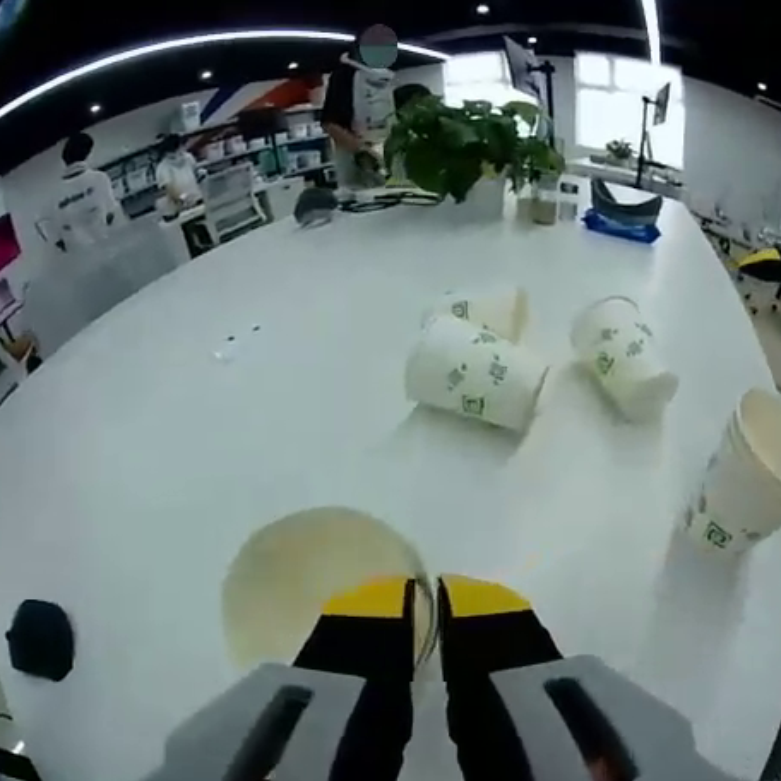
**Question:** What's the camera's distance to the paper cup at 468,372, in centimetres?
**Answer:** 23.0

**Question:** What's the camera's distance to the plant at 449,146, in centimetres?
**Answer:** 55.4

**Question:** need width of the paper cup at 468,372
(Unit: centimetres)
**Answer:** 5.9

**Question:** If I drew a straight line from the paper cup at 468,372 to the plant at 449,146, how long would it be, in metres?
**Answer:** 0.570

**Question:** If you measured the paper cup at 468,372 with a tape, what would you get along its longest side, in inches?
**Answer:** 3.4

